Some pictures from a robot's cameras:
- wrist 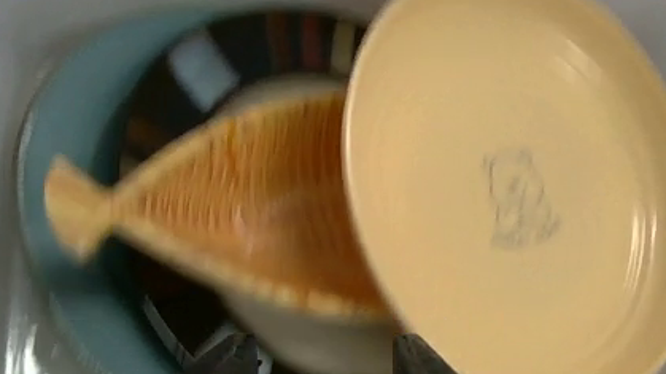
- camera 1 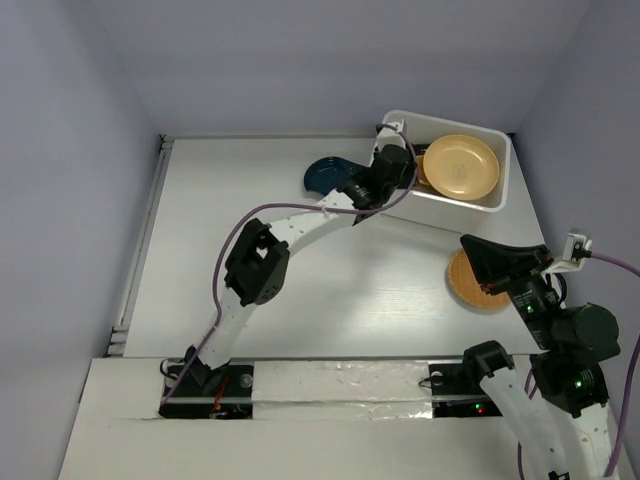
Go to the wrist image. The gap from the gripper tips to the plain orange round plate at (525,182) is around 16.3 centimeters.
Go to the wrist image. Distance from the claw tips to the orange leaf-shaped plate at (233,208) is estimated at 10.1 centimeters.
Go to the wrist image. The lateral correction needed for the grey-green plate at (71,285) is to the left.
